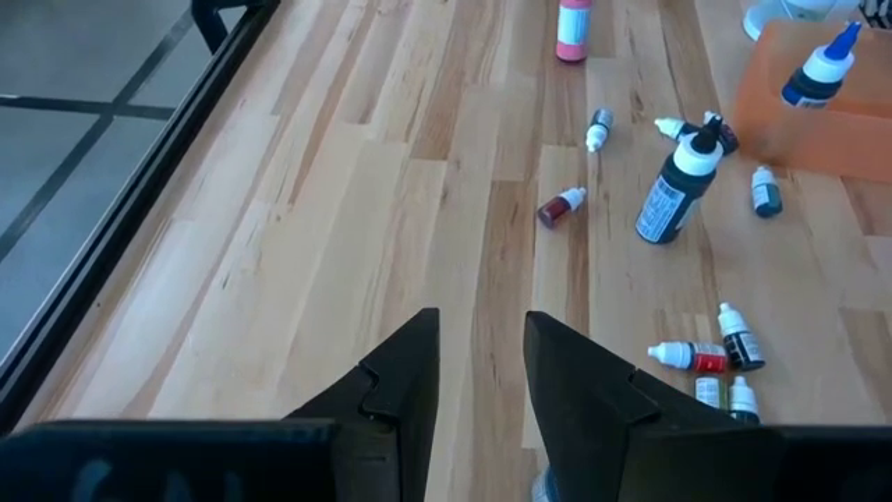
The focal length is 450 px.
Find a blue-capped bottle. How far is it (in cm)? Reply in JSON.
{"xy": [813, 85], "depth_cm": 34.5}
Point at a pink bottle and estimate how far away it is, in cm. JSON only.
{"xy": [572, 50], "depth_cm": 48.1}
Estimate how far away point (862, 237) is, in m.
0.361
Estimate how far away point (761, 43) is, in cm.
41.9
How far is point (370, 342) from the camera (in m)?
0.339
